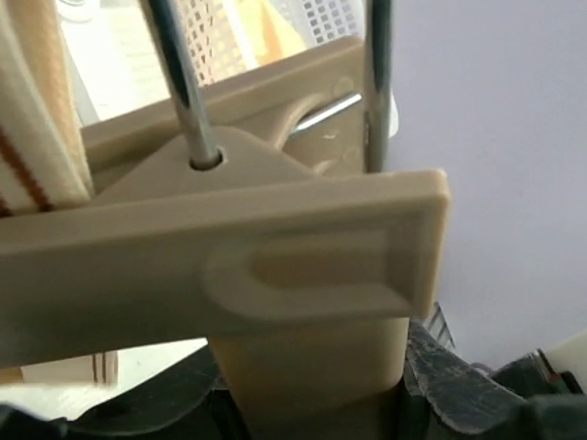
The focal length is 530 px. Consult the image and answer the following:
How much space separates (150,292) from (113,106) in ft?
1.259

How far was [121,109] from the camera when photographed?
43.1 centimetres

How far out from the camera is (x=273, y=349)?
0.081 meters

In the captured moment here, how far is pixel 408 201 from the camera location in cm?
6.1

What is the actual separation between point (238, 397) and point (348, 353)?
0.068 feet

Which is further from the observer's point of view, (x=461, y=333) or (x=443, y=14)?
(x=461, y=333)

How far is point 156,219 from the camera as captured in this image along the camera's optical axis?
6.4 centimetres

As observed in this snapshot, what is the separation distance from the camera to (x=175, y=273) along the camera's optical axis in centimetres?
6.8

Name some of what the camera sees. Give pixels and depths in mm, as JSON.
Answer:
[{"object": "tan clip", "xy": [256, 269], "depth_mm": 68}]

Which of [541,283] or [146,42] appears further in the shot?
[541,283]

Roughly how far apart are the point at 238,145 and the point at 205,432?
1.63 inches

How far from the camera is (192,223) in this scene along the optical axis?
6.3 centimetres

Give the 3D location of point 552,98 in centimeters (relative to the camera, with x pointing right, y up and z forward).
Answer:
(33.2, 15.7, 65.7)

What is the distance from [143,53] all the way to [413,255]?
1.516 ft

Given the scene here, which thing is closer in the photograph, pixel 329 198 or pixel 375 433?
pixel 329 198

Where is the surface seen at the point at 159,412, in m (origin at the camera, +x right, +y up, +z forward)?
(-0.018, -0.026, 0.073)

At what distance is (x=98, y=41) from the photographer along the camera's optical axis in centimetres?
43.2

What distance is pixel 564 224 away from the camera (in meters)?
0.699
